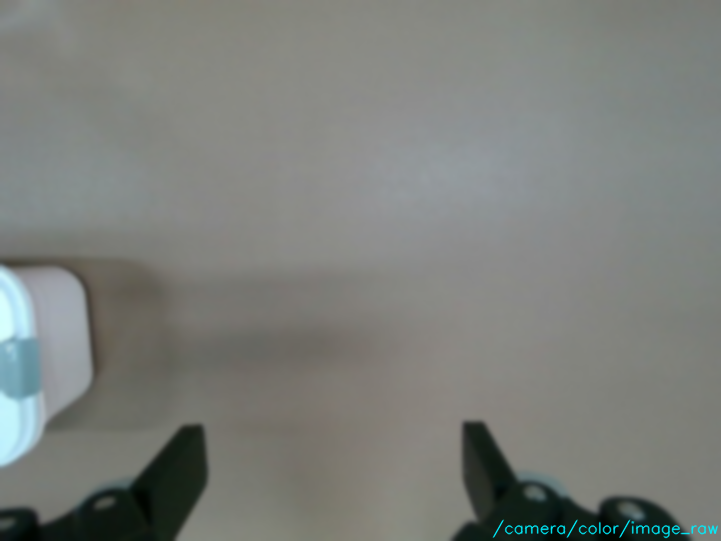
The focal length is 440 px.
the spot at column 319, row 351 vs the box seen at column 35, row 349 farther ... The spot at column 319, row 351.
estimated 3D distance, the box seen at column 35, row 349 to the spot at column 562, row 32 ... 73.9 cm.
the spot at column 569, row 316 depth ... 59.6 cm.
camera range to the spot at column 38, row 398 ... 49.4 cm.
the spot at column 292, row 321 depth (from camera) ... 61.6 cm.
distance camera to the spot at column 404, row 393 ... 62.1 cm.
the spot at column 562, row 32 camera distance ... 55.0 cm.
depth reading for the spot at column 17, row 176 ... 60.4 cm.
